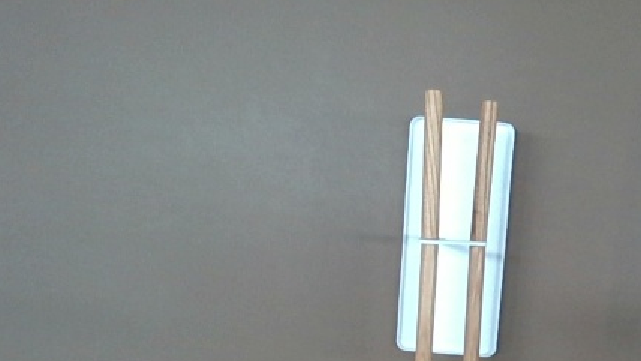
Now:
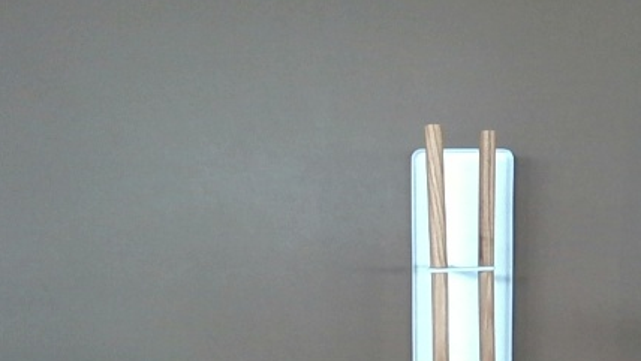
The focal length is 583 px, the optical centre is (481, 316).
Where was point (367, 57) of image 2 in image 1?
[372, 16]
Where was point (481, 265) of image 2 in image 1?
[473, 240]
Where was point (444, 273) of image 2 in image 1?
[434, 245]
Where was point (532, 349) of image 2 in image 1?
[519, 330]
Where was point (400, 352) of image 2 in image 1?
[385, 323]
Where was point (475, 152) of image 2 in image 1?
[476, 123]
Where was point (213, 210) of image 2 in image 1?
[202, 163]
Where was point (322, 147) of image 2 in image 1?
[319, 106]
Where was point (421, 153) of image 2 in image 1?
[420, 120]
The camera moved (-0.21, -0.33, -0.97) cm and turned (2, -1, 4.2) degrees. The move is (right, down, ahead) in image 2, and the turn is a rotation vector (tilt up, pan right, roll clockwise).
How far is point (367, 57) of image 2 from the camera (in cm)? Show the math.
Match in image 1: (372, 16)
Lens distortion: small
Without the rotation = (372, 16) rotated by (-2, 1, -4.2) degrees = (364, 50)
Parallax in y = 50 - 57 = -7 px, too small to triangulate
Estimated depth: about 59.6 cm
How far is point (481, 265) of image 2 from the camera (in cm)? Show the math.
Match in image 1: (473, 240)
Lens distortion: small
Without the rotation = (473, 240) rotated by (-2, 1, -4.2) degrees = (478, 261)
Parallax in y = 261 - 265 = -4 px, too small to triangulate
Estimated depth: about 51.9 cm
